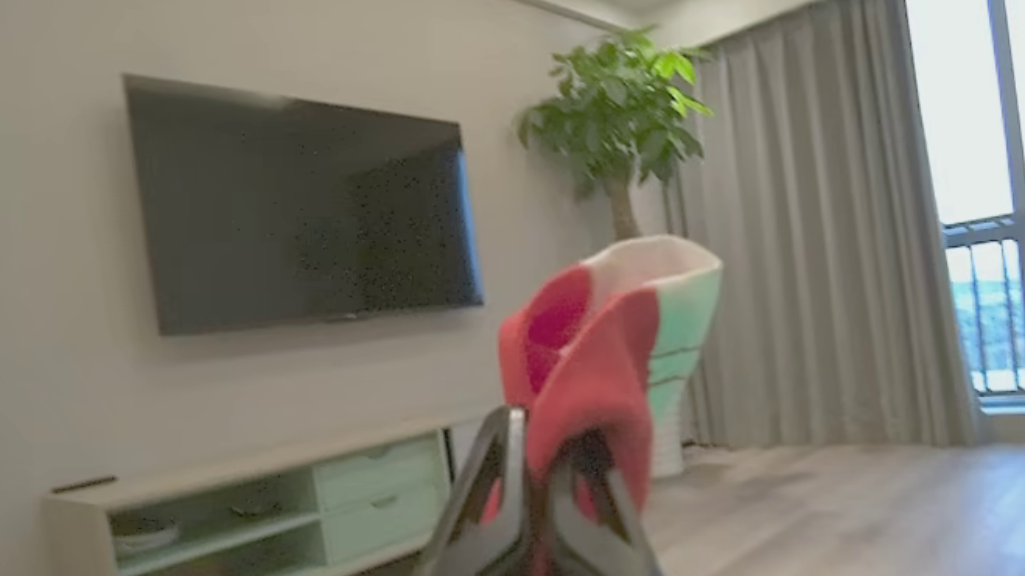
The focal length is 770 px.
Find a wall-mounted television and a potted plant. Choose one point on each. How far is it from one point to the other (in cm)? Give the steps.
Wall-mounted television: pixel (296, 203), depth ≈ 240.8 cm
Potted plant: pixel (616, 109), depth ≈ 315.4 cm
Gap in the image plane ≈ 121.9 cm
Depth gap = 315.4 - 240.8 = 74.6 cm
Distance = √(gap in the image plane² + depth gap²) = √(121.9² + 74.6²) = 142.9 cm
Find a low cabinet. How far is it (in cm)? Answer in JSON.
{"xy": [235, 523], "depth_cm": 206.6}
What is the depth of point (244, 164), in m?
2.299
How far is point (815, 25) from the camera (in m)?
3.466
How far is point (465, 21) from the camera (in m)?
3.129
